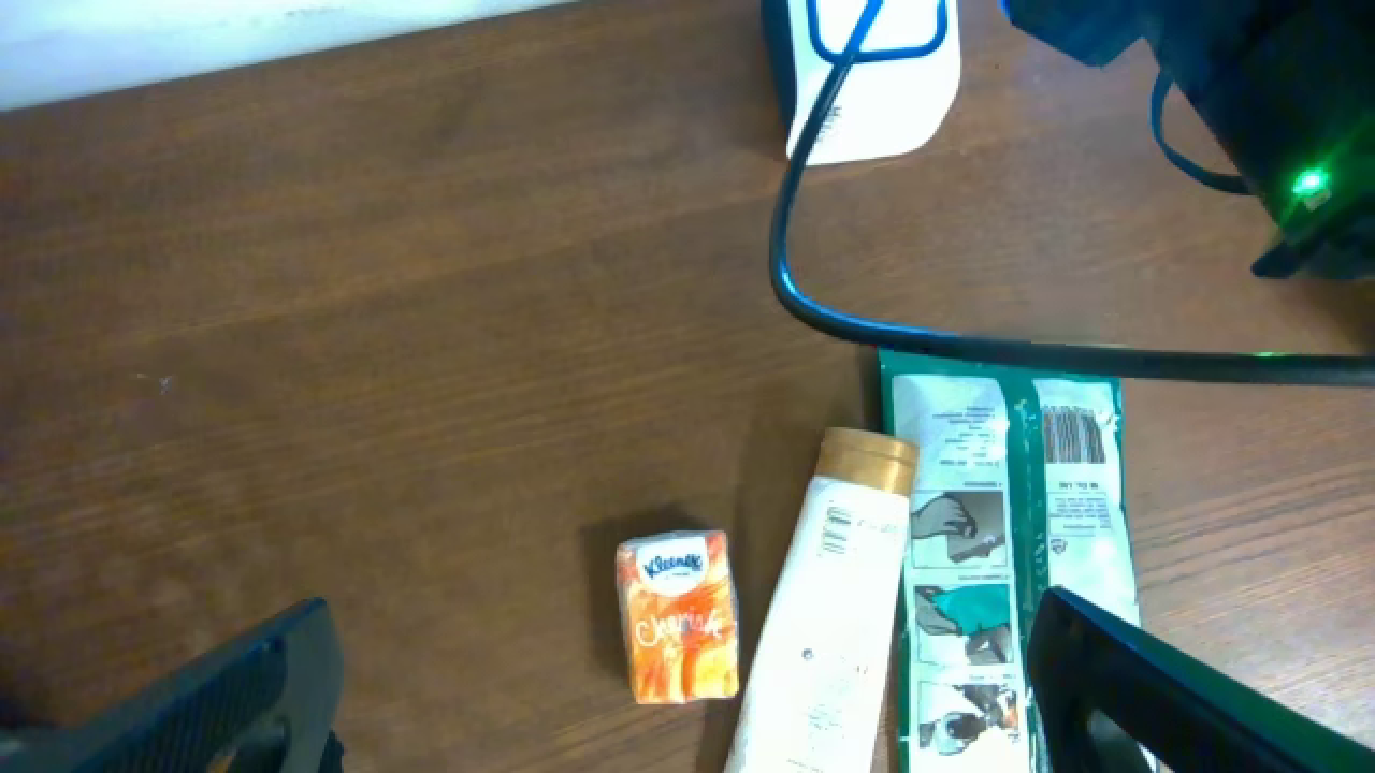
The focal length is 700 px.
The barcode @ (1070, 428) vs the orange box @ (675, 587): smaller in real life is the barcode.
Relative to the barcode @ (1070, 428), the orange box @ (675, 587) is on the left in the image.
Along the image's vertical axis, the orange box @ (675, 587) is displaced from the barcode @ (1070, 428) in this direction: down.
